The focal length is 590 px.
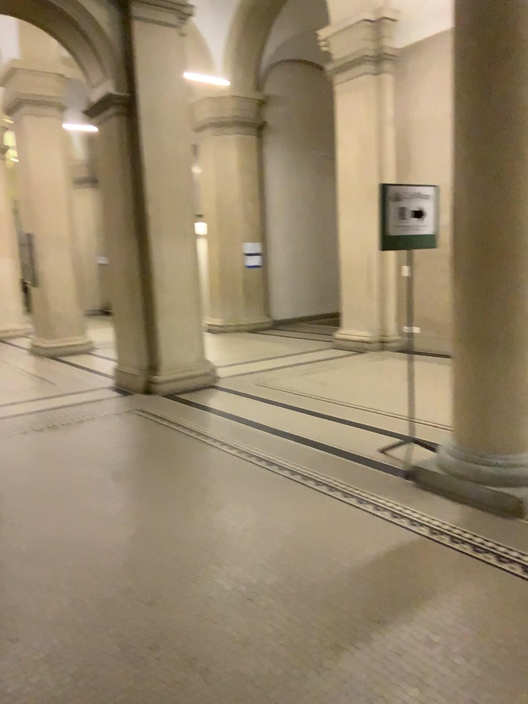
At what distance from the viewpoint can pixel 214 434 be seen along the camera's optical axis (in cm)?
484

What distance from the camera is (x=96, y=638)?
2234 mm

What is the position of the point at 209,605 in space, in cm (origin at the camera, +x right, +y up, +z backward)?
(-22, -107, -241)

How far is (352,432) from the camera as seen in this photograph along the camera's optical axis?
4.69 meters

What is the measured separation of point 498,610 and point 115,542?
1.83m

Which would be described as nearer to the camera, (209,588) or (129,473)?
(209,588)

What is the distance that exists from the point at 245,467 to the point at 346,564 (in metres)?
1.46

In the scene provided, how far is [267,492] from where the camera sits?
3.58m

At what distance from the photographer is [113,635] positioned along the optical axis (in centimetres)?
225

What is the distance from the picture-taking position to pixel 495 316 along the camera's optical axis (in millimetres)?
3137

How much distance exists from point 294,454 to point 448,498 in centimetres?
125

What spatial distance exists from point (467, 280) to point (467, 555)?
155 centimetres

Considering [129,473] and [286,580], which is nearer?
[286,580]

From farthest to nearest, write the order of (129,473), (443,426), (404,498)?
1. (443,426)
2. (129,473)
3. (404,498)

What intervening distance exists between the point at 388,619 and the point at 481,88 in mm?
2637

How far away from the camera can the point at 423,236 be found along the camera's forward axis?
12.2 ft

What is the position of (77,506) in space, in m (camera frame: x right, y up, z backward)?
(-1.11, -0.97, -3.50)

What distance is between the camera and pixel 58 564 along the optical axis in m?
2.82

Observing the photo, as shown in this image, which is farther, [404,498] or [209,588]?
[404,498]

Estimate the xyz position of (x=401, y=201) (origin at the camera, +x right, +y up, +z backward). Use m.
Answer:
(0.86, 0.89, -3.63)

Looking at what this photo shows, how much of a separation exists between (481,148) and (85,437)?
3.69 meters

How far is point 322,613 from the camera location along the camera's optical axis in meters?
2.32

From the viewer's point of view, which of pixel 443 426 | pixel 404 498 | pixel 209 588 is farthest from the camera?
pixel 443 426
